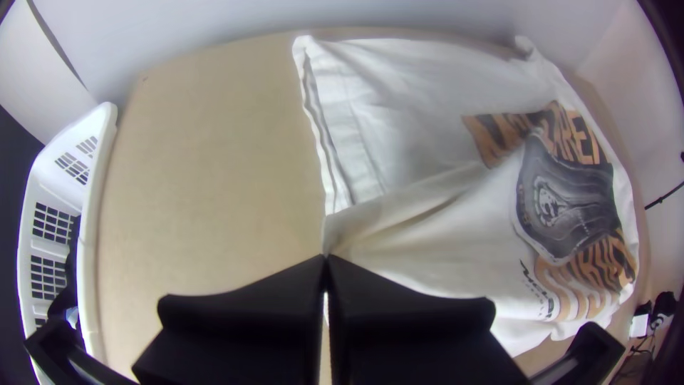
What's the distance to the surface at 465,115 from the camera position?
about 0.242 m
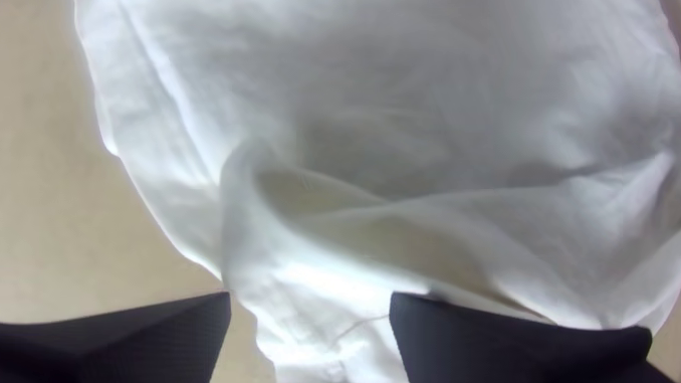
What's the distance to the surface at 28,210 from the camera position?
about 0.123 m
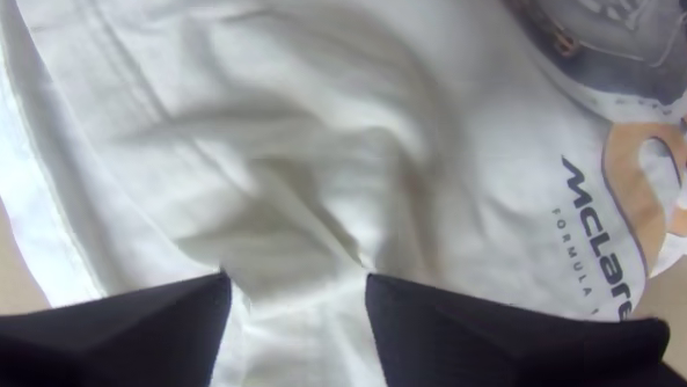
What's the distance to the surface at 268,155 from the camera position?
about 0.128 m
